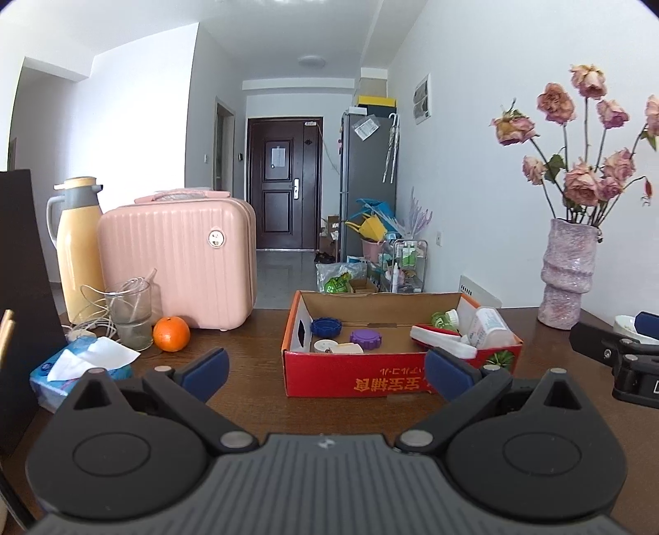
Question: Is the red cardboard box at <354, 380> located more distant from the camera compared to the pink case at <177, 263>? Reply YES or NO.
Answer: NO

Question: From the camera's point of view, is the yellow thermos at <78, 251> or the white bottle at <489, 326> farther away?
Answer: The yellow thermos

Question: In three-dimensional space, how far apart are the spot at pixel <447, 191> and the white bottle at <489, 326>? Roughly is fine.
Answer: 158 centimeters

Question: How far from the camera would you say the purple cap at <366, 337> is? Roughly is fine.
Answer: 51 centimeters

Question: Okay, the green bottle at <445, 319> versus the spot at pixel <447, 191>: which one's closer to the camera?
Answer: The green bottle at <445, 319>

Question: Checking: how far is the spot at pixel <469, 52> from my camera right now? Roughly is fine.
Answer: 121 centimeters

